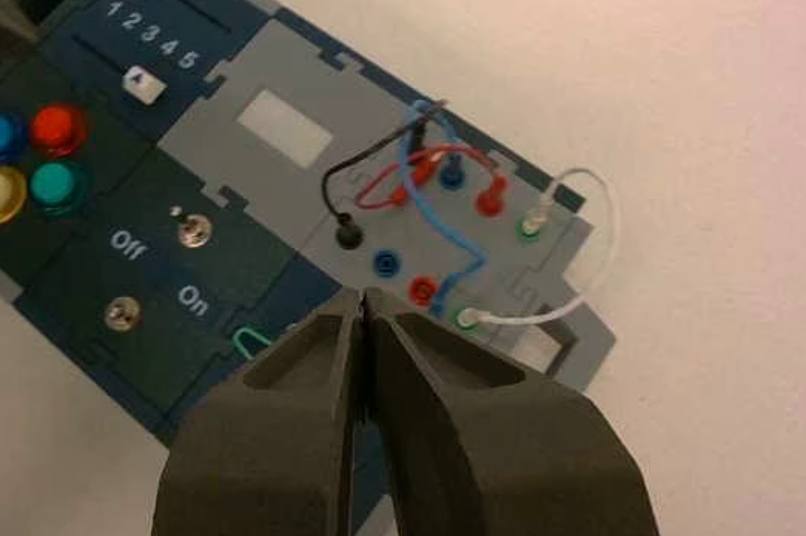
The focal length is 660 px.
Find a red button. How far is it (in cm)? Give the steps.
Pixel: (59, 120)
Edge pixels: (30, 130), (85, 130)
Size in the image = 85 - 30 = 55 px
Physical size ≈ 2.9 cm
Depth = focal length * physical size / size in the image = 660 * 2.9 / 55 = 34.8 cm
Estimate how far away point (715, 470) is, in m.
0.36
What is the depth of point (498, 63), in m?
0.45
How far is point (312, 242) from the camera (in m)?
0.33
